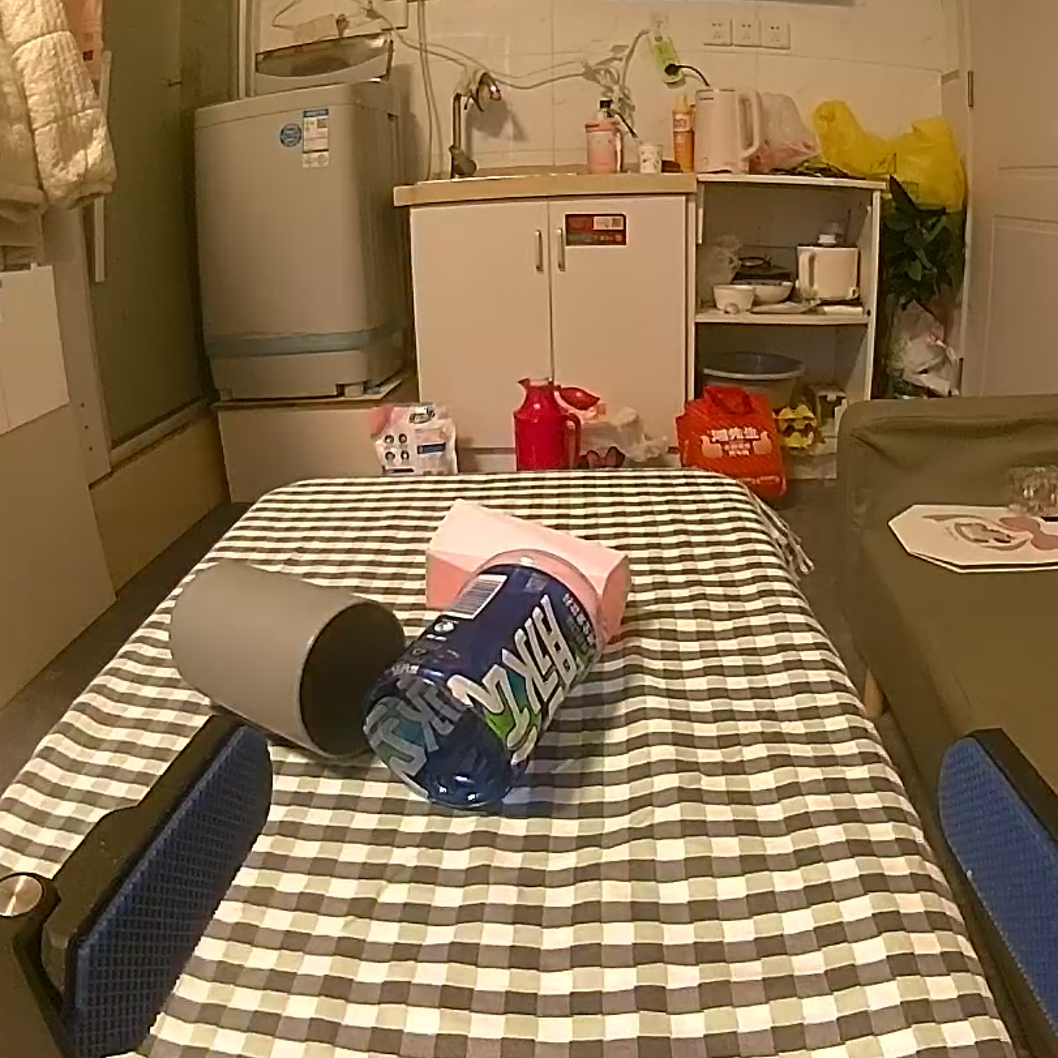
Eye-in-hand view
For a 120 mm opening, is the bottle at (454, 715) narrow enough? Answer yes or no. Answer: Yes.
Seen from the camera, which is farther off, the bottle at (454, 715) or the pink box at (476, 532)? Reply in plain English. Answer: Looks like the pink box.
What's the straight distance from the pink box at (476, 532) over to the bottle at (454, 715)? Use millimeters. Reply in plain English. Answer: approx 147 mm
